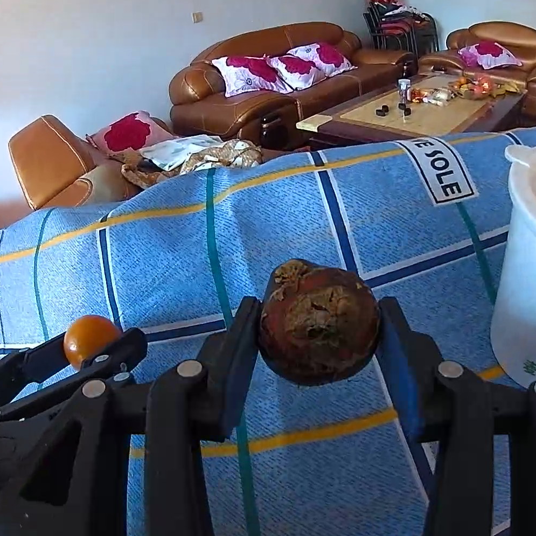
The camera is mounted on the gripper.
Question: Planning a pinch grasp on the dark fruit at (320, 314): how wide is it?
Answer: 3.8cm.

Question: How far does the dark fruit at (320, 314) lie from the point of view of this shot?
Answer: 9.9cm.

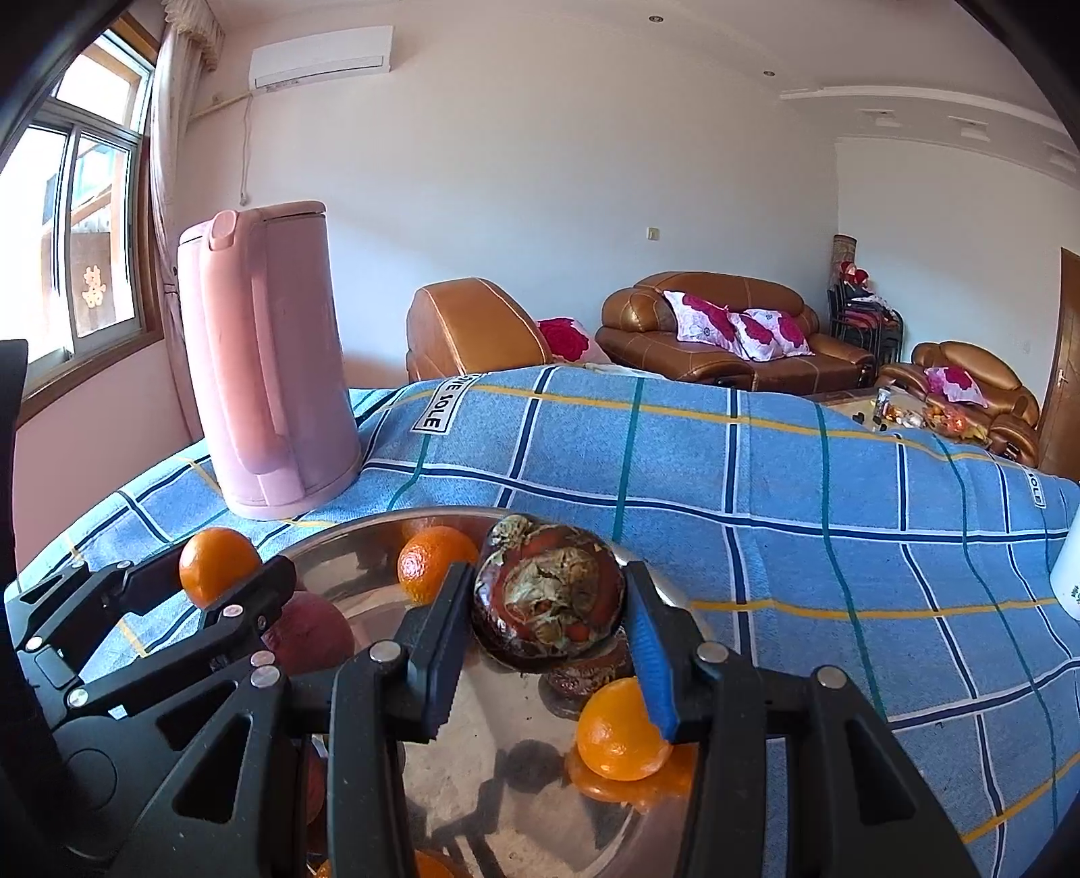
Question: Planning a pinch grasp on the dark mottled fruit at (549, 589): how wide is it?
Answer: 3.8cm.

Question: How far does the orange at (620, 745) lie from the point of view of this shot?
Answer: 11.5cm.

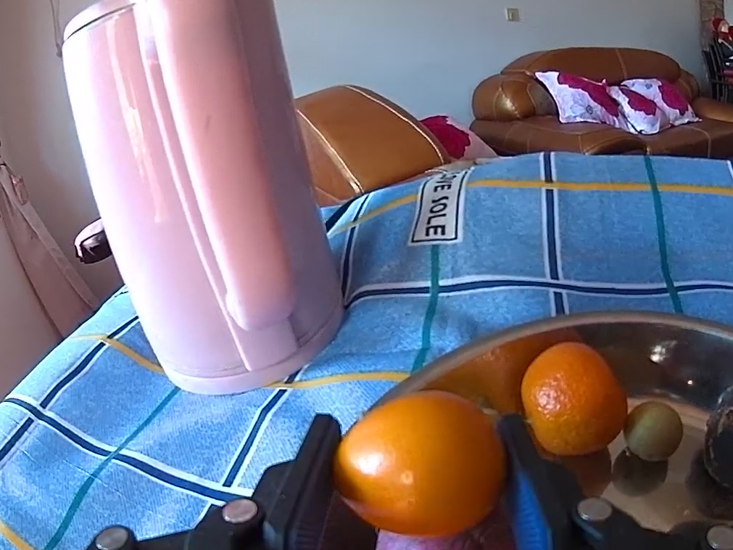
Question: Planning a pinch grasp on the orange tomato at (420, 465): how wide is it?
Answer: 3.9cm.

Question: How far does the orange tomato at (420, 465) lie from the point of view of this shot?
Answer: 9.0cm.

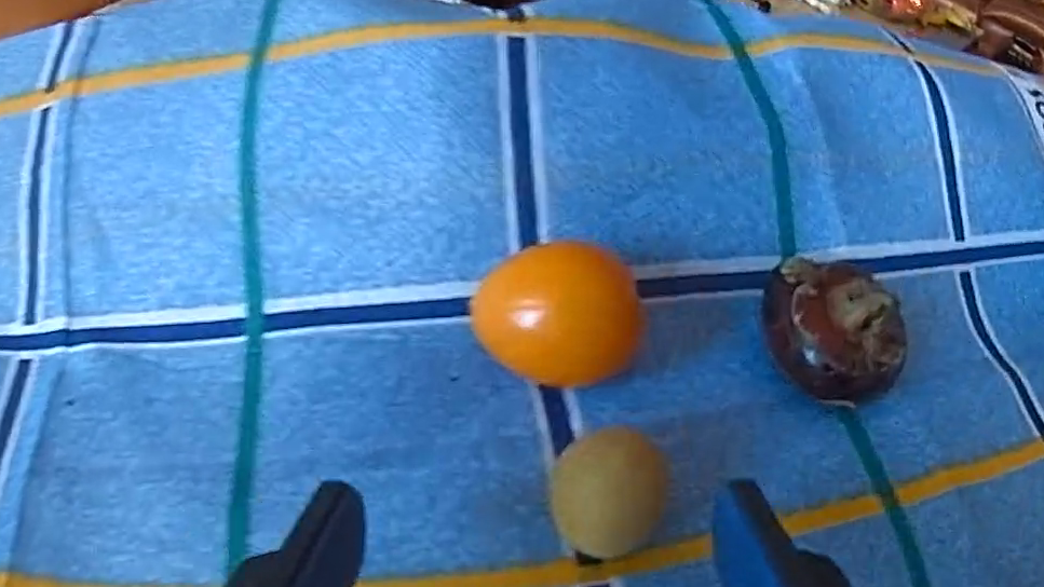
Question: Planning a pinch grasp on the round yellow-brown fruit at (612, 476): how wide is it?
Answer: 2.4cm.

Question: How far does the round yellow-brown fruit at (612, 476) lie from the point of view of this shot?
Answer: 12.8cm.

